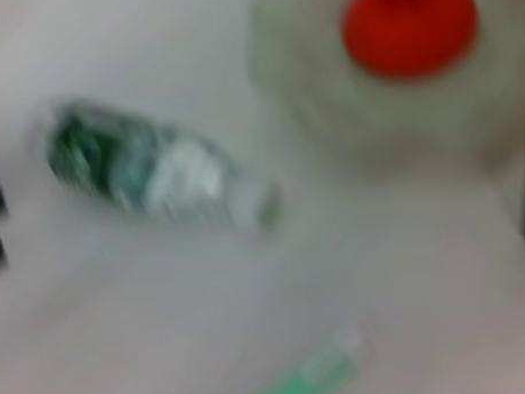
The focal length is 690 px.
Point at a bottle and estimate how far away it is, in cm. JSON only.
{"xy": [154, 169], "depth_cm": 42.0}
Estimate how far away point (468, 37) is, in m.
0.44
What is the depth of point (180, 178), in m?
0.42
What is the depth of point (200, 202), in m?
0.42
